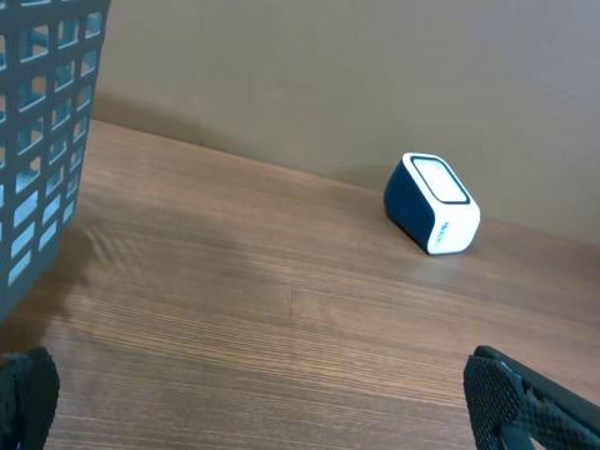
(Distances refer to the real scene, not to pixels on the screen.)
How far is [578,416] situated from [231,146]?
0.575m

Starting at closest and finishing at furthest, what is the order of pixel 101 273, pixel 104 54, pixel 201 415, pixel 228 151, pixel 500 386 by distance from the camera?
1. pixel 500 386
2. pixel 201 415
3. pixel 101 273
4. pixel 104 54
5. pixel 228 151

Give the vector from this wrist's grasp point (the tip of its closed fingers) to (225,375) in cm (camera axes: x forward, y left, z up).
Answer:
(18.7, 4.3, -7.2)

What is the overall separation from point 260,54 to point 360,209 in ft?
0.823

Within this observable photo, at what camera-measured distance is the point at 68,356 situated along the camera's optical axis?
251mm

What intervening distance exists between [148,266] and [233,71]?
319 millimetres

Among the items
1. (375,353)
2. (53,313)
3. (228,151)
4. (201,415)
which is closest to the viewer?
(201,415)

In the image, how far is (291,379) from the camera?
0.299 metres

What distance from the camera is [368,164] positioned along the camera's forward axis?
635 mm

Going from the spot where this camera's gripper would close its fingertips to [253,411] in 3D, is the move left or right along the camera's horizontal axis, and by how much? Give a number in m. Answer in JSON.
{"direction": "left", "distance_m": 0.022}

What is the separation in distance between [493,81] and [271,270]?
1.385 feet

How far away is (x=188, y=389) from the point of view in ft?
0.861

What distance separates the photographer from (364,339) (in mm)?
362

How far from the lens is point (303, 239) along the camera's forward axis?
0.469 metres

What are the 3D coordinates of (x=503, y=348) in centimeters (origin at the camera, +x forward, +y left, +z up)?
(41.8, -20.0, -12.2)

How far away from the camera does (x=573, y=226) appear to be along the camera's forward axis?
725 millimetres

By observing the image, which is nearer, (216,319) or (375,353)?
(216,319)

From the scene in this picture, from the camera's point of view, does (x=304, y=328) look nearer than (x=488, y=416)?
No

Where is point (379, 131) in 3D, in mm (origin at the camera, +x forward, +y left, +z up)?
(609, -115, 137)

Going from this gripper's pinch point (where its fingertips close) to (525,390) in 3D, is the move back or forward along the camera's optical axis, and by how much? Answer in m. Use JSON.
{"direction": "back", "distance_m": 0.017}

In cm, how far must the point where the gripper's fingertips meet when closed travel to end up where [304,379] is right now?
22.3

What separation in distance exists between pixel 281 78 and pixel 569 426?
0.546m

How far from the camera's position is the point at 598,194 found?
69.3 cm

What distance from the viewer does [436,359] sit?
370mm

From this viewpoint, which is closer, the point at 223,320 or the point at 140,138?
the point at 223,320

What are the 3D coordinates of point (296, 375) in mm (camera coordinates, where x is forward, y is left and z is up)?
(303, 3, -113)

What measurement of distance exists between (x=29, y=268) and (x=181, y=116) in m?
0.362
